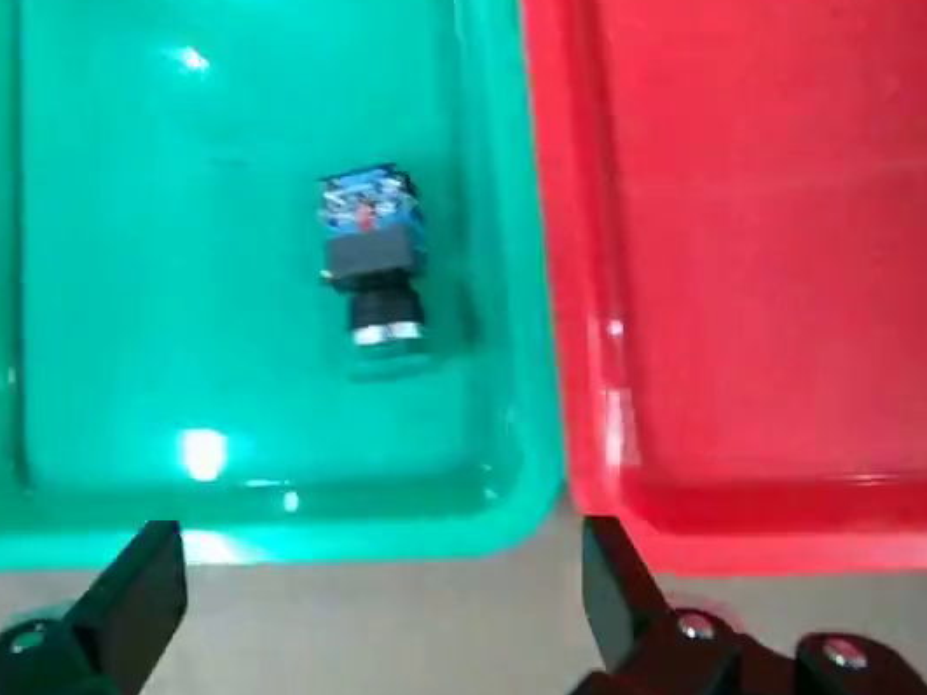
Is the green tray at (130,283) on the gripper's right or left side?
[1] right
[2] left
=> [2]
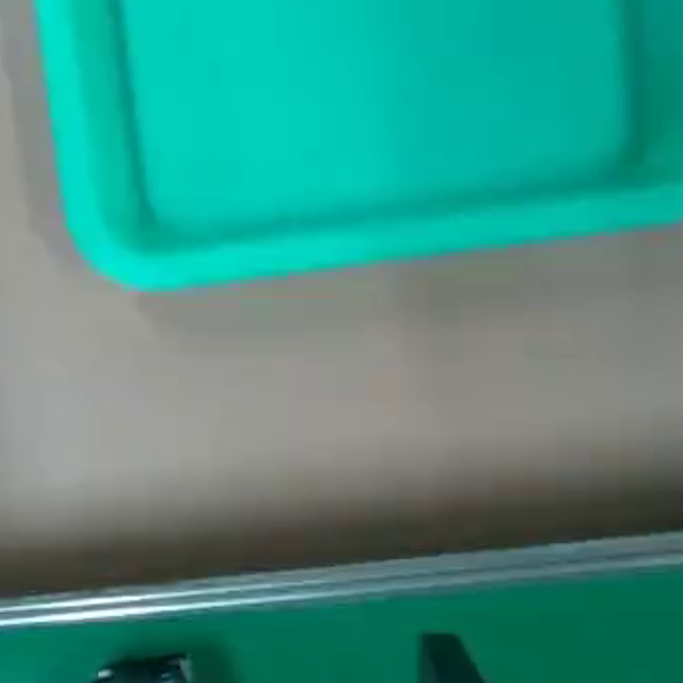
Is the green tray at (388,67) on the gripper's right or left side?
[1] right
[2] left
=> [1]
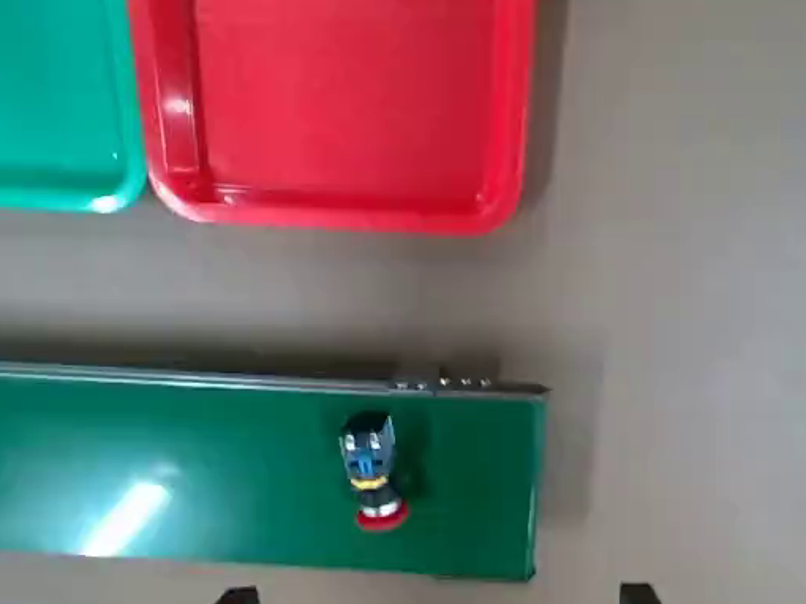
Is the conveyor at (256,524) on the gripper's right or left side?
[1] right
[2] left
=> [2]
